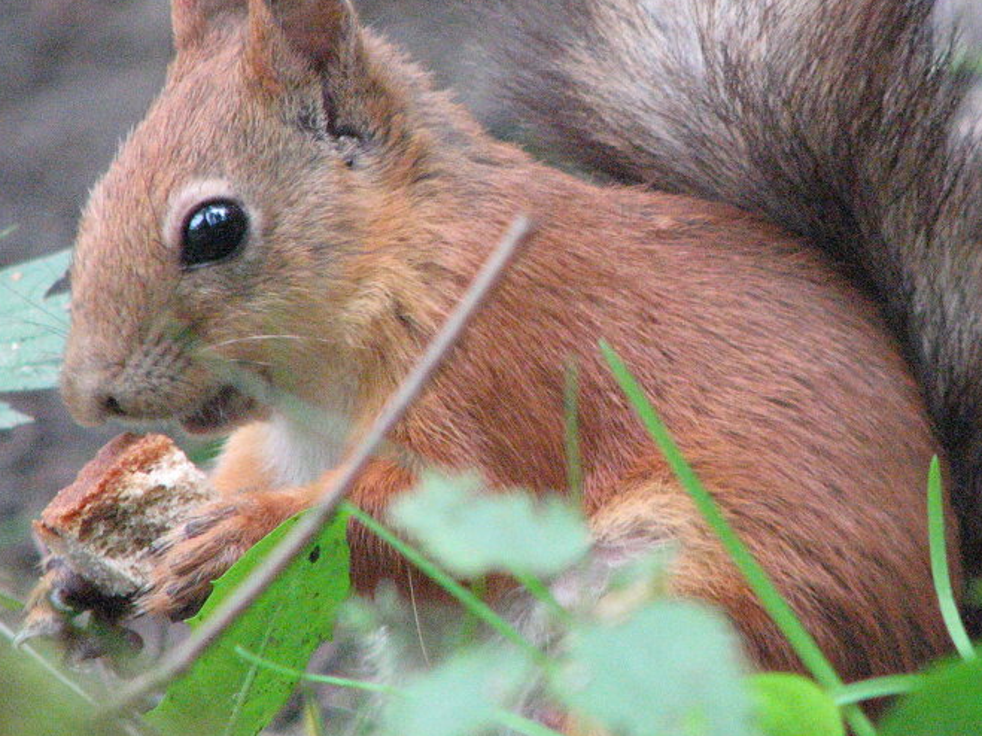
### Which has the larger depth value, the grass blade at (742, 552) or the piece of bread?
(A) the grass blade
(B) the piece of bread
B

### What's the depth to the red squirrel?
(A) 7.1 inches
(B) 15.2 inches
B

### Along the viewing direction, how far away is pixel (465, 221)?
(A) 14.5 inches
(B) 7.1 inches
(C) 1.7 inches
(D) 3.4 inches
A

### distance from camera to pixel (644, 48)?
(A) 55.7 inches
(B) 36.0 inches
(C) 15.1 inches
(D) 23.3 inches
C

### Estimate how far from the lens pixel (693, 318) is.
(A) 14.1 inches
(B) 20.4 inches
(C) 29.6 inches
A

